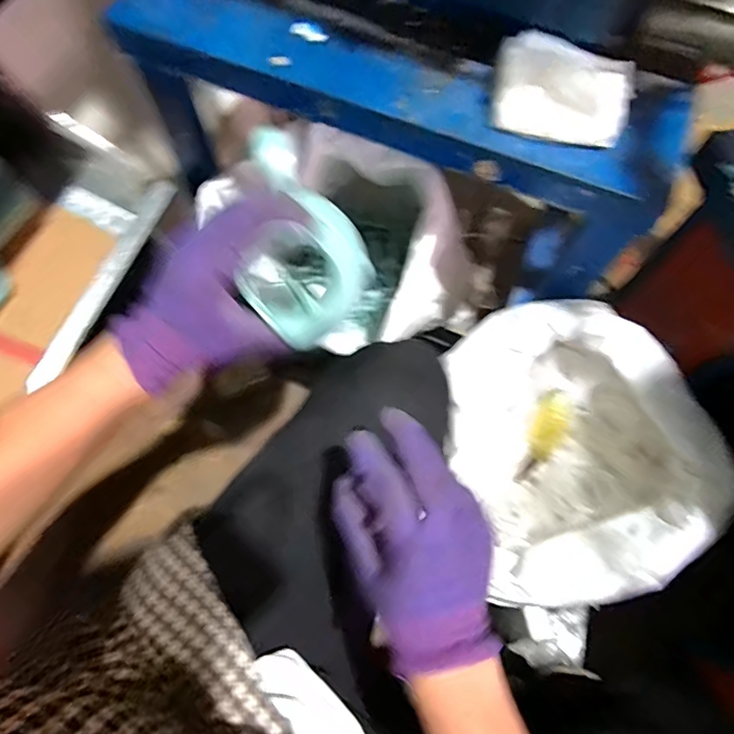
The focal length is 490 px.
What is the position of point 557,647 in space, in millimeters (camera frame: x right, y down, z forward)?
(309, 454, 792)

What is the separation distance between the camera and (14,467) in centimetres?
33.6

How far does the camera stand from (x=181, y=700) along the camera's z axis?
0.34m

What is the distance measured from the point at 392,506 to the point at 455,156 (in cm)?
38.0

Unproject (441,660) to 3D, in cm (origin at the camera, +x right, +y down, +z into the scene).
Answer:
(4.5, 17.7, 29.6)

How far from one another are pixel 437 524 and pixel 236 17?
0.60m

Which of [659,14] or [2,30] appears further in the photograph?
[2,30]

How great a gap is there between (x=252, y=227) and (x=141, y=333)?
0.11 m

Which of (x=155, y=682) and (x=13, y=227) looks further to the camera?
(x=13, y=227)

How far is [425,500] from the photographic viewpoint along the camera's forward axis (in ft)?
0.97

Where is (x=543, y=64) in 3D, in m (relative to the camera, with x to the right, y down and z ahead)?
(0.166, -0.285, 0.461)

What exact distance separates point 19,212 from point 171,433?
43.2 cm

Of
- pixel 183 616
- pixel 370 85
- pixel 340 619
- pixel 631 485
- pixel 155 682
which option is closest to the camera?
pixel 155 682

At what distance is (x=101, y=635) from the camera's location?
0.39 m

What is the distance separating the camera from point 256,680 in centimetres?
35.1

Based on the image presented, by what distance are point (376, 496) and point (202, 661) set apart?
0.19m

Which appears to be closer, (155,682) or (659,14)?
(155,682)

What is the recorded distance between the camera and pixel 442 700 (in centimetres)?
28.9

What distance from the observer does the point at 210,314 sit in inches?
13.68

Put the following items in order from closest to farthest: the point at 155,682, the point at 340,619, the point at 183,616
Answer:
the point at 155,682 → the point at 183,616 → the point at 340,619

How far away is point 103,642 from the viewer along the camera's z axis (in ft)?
1.27

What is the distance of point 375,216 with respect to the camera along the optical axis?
1.07 meters

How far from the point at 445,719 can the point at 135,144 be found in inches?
40.23
